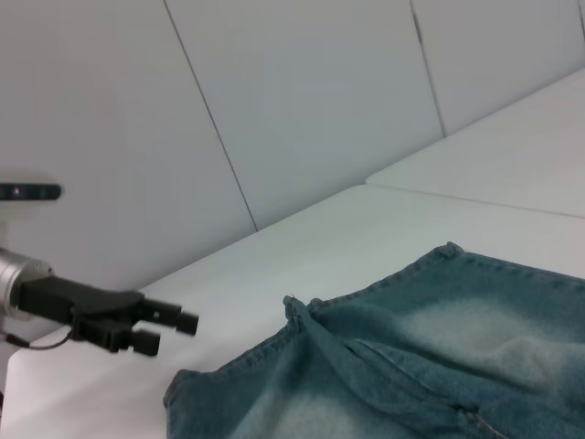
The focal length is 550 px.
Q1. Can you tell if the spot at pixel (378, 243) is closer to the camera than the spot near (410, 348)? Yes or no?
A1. No.

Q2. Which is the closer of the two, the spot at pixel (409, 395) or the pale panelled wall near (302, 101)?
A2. That's the spot at pixel (409, 395).

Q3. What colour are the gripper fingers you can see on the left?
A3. The gripper fingers are black.

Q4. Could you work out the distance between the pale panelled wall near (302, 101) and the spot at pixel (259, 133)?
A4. Estimated: 8.9 centimeters.

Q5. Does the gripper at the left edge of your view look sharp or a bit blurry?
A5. A bit blurry.

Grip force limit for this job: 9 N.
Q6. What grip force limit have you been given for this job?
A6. My grip force limit for this job is 9 N.

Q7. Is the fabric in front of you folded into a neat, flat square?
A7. No, the fabric is lying rumpled, with creases and raised folds.

